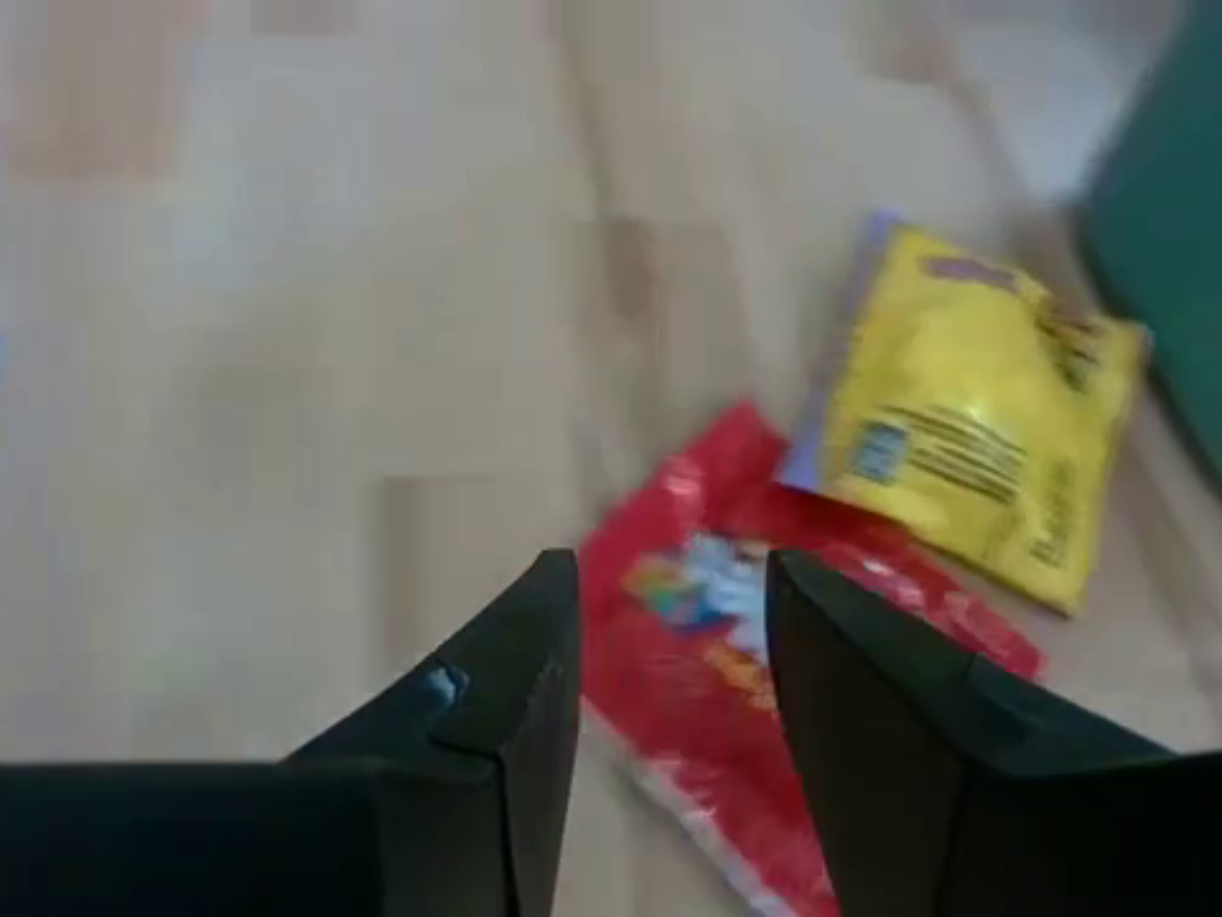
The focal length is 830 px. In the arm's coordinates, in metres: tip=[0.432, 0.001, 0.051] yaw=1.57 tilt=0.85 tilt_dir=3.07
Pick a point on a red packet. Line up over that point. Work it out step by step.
Red packet: at (734, 640)
Going straight down, the gripper lands at: (646, 682)
Gap right in the picture: about 0.017 m
Gap up in the picture: about 0.008 m
Picture right, in the arm's axes = (cos(yaw), sin(yaw)) = (cos(1.57), sin(1.57)) = (0.001, 1.000)
Picture up, in the arm's axes = (-sin(yaw), cos(yaw)) = (-1.000, 0.001)
Move = gap right * picture right + gap up * picture up = 0.017 * (0.001, 1.000) + 0.008 * (-1.000, 0.001) = (-0.008, 0.017) m
Goal = tip + move = (0.432, 0.001) + (-0.008, 0.017) = (0.424, 0.018) m
Distance to move = sqrt((-0.008)^2 + 0.017^2) = 0.019 m
Already lined up (within 0.02 m)? 0.019 < 0.02, so yes
